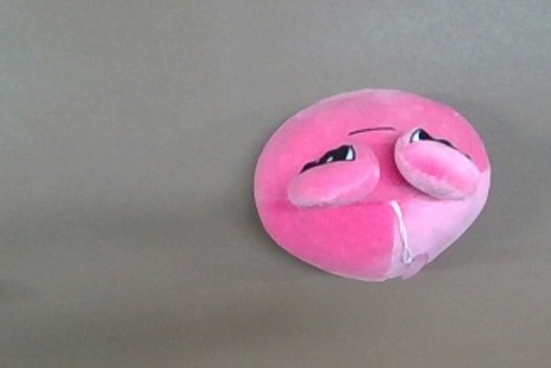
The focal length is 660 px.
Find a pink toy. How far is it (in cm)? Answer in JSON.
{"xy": [373, 177], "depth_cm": 41.8}
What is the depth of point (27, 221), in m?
0.627
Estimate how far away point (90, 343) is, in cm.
65.5
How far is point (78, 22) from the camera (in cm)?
58.4
